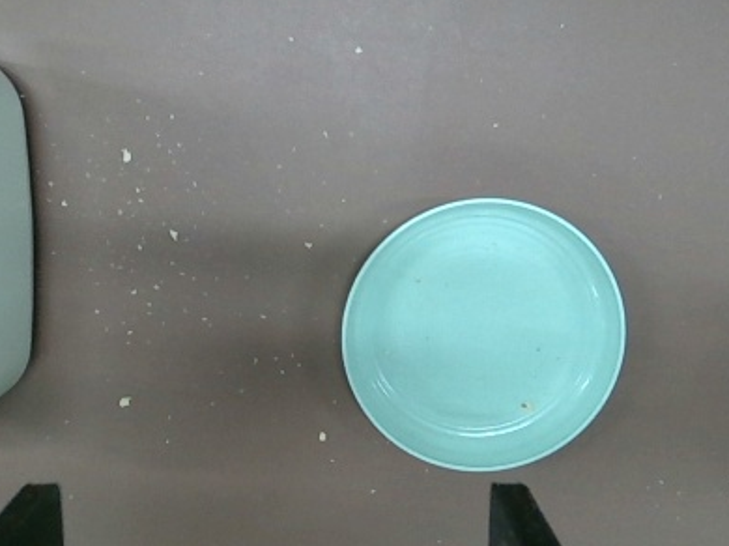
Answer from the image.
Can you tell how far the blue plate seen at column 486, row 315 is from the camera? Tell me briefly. Approximately 0.520 m.
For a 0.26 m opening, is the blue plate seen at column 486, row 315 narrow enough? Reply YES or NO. YES
